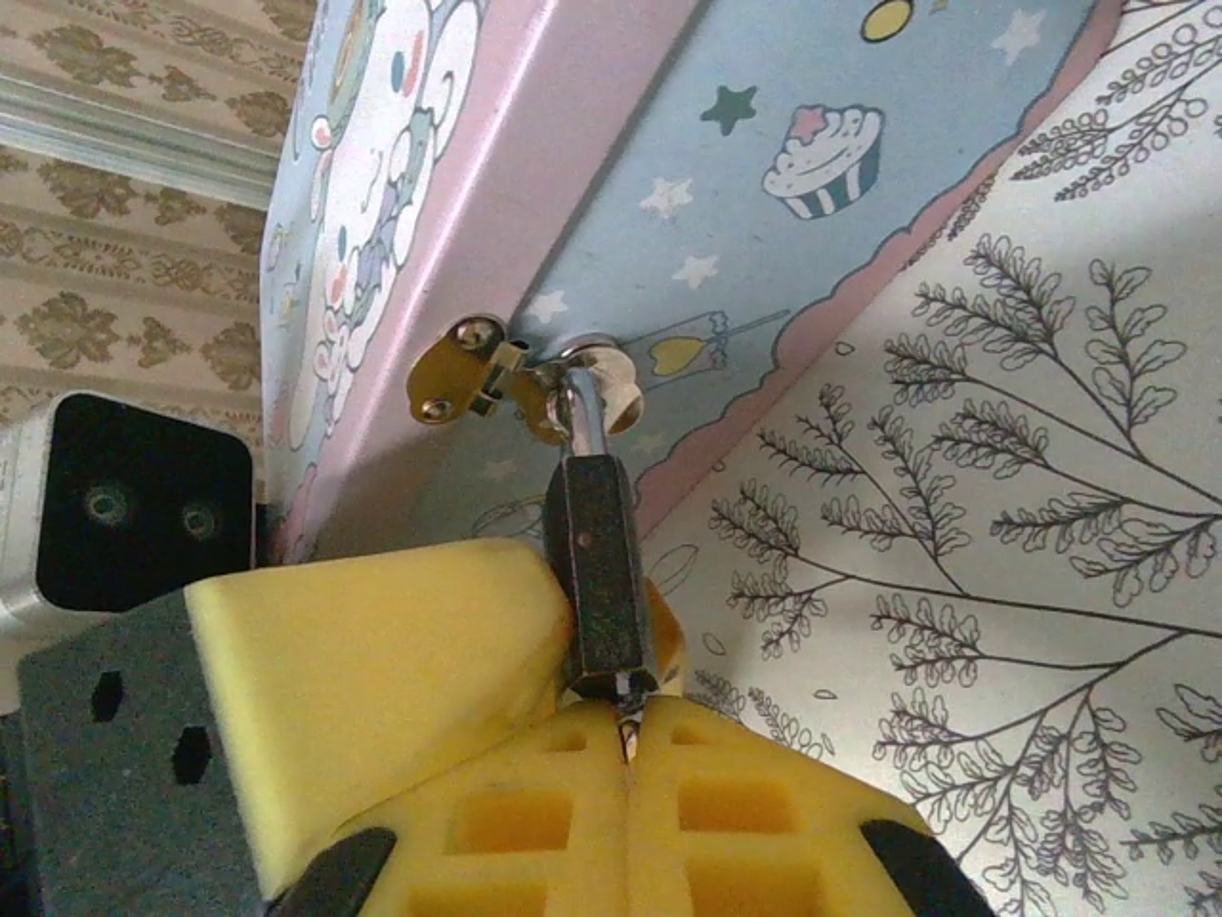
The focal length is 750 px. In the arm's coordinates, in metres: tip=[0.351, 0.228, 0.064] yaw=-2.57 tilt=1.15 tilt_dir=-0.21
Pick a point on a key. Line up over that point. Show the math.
Key: pixel (629, 726)
Where the gripper would land: (626, 742)
Offset right in the picture ≈ 0.009 m
Offset up in the picture ≈ 0.003 m
Picture right, in the arm's axes = (cos(yaw), sin(yaw)) = (cos(-2.57), sin(-2.57)) = (-0.841, -0.541)
Picture up, in the arm's axes = (-sin(yaw), cos(yaw)) = (0.541, -0.841)
Move = offset right * picture right + offset up * picture up = 0.009 * (-0.841, -0.541) + 0.003 * (0.541, -0.841) = (-0.006, -0.007) m
Target = tip + move = (0.351, 0.228) + (-0.006, -0.007) = (0.345, 0.221) m
Length of the move = sqrt((-0.006)^2 + (-0.007)^2) = 0.009 m
Lined up to begin with (within 0.02 m)? 0.009 < 0.02, so yes
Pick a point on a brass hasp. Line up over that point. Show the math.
Brass hasp: pixel (457, 373)
Where the gripper would land: (626, 742)
Offset right in the picture ≈ -0.014 m
Offset up in the picture ≈ 0.050 m
Picture right, in the arm's axes = (cos(yaw), sin(yaw)) = (cos(-2.57), sin(-2.57)) = (-0.841, -0.541)
Picture up, in the arm's axes = (-sin(yaw), cos(yaw)) = (0.541, -0.841)
Move = offset right * picture right + offset up * picture up = -0.014 * (-0.841, -0.541) + 0.050 * (0.541, -0.841) = (0.039, -0.034) m
Target = tip + move = (0.351, 0.228) + (0.039, -0.034) = (0.390, 0.194) m
Length of the move = sqrt(0.039^2 + (-0.034)^2) = 0.052 m
Lined up to begin with (within 0.02 m)? 0.052 >= 0.02, so no
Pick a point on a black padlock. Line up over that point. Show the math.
Black padlock: pixel (600, 564)
Where the gripper would land: (626, 742)
Offset right in the picture ≈ 0.005 m, after correcting for the viewing angle (in raw pixels, the point is left of the landing spot)
Offset up in the picture ≈ 0.021 m
Picture right, in the arm's axes = (cos(yaw), sin(yaw)) = (cos(-2.57), sin(-2.57)) = (-0.841, -0.541)
Picture up, in the arm's axes = (-sin(yaw), cos(yaw)) = (0.541, -0.841)
Move = offset right * picture right + offset up * picture up = 0.005 * (-0.841, -0.541) + 0.021 * (0.541, -0.841) = (0.007, -0.020) m
Target = tip + move = (0.351, 0.228) + (0.007, -0.020) = (0.358, 0.208) m
Length of the move = sqrt(0.007^2 + (-0.020)^2) = 0.021 m
Lined up to begin with (within 0.02 m)? 0.021 >= 0.02, so no
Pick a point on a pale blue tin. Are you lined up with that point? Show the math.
Pale blue tin: pixel (764, 209)
Where the gripper would land: (626, 742)
Offset right in the picture ≈ 0.017 m
Offset up in the picture ≈ 0.070 m
Picture right, in the arm's axes = (cos(yaw), sin(yaw)) = (cos(-2.57), sin(-2.57)) = (-0.841, -0.541)
Picture up, in the arm's axes = (-sin(yaw), cos(yaw)) = (0.541, -0.841)
Move = offset right * picture right + offset up * picture up = 0.017 * (-0.841, -0.541) + 0.070 * (0.541, -0.841) = (0.024, -0.068) m
Target = tip + move = (0.351, 0.228) + (0.024, -0.068) = (0.375, 0.160) m
Length of the move = sqrt(0.024^2 + (-0.068)^2) = 0.072 m
Lined up (within 0.02 m)? 0.072 >= 0.02, so no
